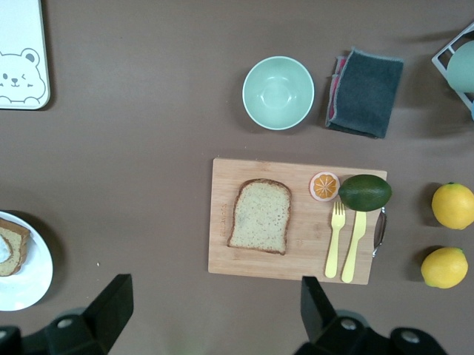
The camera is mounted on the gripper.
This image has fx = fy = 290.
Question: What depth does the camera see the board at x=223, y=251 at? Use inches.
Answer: 22.8 inches

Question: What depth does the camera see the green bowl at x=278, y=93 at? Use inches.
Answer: 20.3 inches

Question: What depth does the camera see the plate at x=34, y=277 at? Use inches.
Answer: 23.6 inches

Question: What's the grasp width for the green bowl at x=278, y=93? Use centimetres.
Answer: 12.0 centimetres

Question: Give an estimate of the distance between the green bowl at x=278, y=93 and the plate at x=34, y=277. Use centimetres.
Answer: 62.7 centimetres

